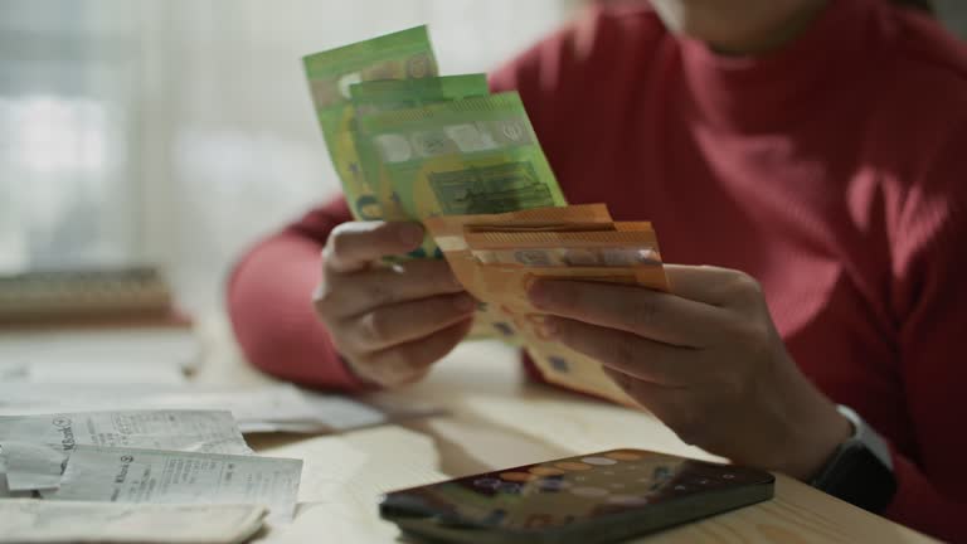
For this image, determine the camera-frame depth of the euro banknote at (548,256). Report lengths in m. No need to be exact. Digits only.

0.53

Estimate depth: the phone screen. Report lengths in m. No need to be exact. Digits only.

0.48

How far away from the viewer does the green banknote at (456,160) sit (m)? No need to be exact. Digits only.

0.56

